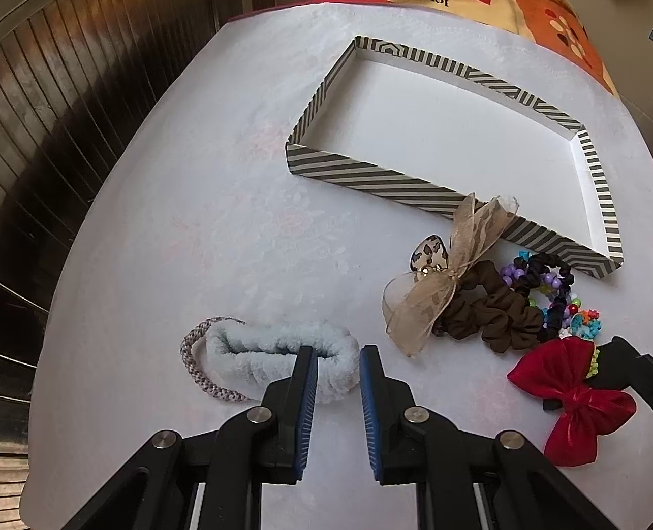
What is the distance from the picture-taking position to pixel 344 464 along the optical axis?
165mm

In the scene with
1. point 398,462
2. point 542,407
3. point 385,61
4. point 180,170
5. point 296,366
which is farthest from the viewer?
point 385,61

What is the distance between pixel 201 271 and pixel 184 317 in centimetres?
3.6

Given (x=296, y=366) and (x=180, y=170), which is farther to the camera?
(x=180, y=170)

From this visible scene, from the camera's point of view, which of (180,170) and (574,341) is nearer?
(574,341)

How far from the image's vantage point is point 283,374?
148 mm

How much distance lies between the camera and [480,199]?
0.257m

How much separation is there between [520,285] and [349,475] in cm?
17.9

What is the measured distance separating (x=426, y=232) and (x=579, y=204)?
22.0cm

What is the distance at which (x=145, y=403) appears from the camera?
0.564 ft

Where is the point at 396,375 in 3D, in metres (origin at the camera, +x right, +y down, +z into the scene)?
(0.045, 0.072, 0.190)

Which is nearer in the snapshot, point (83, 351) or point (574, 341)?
point (574, 341)

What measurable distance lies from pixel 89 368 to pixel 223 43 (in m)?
0.445

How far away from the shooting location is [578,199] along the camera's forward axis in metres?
0.273

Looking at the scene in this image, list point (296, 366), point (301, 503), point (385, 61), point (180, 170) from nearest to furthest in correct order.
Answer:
point (296, 366) < point (301, 503) < point (180, 170) < point (385, 61)

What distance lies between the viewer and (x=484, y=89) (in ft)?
1.050

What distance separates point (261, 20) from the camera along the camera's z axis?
367mm

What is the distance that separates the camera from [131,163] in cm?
26.1

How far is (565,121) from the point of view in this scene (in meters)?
0.299

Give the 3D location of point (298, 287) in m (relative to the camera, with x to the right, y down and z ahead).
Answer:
(-0.020, 0.016, 0.215)

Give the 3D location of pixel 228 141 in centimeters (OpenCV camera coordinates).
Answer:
(-9.5, -11.9, 27.5)

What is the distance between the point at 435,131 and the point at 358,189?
12.6 centimetres

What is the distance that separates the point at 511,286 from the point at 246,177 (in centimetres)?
23.3
